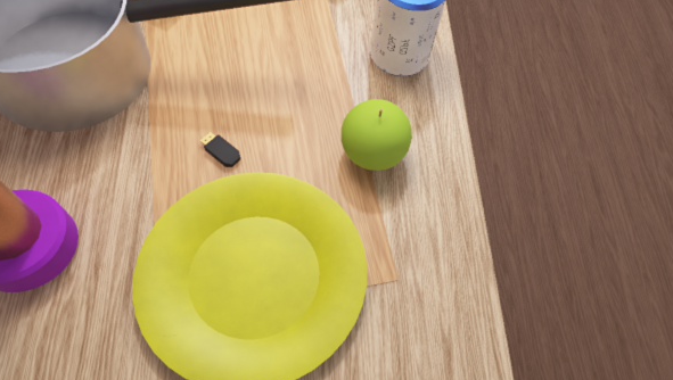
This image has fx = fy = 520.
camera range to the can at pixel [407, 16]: 535 millimetres
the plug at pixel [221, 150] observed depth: 553 millimetres
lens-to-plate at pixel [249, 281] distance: 494 millimetres
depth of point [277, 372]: 448 millimetres
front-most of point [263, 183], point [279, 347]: point [279, 347]
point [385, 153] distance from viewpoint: 510 millimetres
